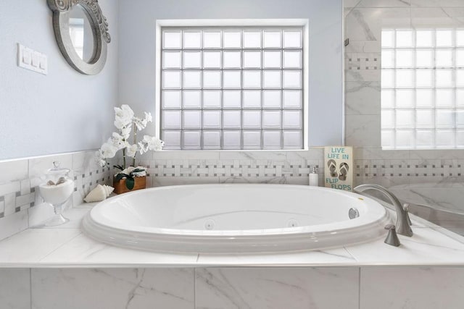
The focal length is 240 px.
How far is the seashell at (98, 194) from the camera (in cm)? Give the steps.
Edge pixels: (88, 203), (109, 185)
Real span: about 18.3 cm
Span in pixels = sqrt((109 - 88)^2 + (203 - 185)^2) = 28 px
Depth = focal length * real span / span in pixels = 240 * 18.3 / 28 = 156.9 cm
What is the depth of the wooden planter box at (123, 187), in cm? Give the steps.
Edge pixels: (113, 186), (146, 180)
Real span: about 26.1 cm
Span in pixels = sqrt((146 - 113)^2 + (186 - 180)^2) = 34 px
Depth = focal length * real span / span in pixels = 240 * 26.1 / 34 = 184.2 cm
